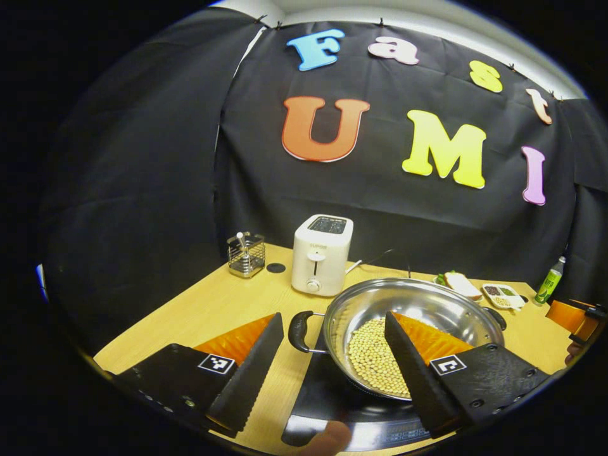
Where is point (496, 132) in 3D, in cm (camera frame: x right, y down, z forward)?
(77.5, -48.0, 45.4)

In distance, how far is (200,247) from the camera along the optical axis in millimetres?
909

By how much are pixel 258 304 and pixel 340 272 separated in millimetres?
204

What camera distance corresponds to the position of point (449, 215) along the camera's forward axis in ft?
2.016

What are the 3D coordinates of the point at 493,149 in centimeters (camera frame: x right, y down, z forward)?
(73.5, -37.8, 48.2)

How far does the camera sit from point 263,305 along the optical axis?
0.417m

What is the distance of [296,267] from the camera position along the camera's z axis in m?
0.457

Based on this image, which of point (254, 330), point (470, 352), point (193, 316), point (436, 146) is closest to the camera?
point (470, 352)

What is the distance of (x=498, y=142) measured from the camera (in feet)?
1.520

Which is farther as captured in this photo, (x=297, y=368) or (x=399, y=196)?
(x=399, y=196)

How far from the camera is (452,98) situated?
49.6 centimetres

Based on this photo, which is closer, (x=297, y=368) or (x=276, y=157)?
(x=297, y=368)

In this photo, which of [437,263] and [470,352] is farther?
[437,263]

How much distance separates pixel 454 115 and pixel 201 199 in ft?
3.911

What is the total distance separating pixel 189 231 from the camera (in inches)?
33.66

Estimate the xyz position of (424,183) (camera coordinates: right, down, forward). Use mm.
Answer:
(438, -190, 635)

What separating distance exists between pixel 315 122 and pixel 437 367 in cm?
86.0

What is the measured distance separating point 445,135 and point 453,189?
251 millimetres

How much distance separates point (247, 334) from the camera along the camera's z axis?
11.3 centimetres

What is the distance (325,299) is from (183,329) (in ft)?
1.104

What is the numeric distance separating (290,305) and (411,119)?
82.0 centimetres

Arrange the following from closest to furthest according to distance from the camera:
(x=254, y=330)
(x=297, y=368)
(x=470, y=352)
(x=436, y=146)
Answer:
1. (x=470, y=352)
2. (x=254, y=330)
3. (x=297, y=368)
4. (x=436, y=146)

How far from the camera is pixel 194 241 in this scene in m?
0.883
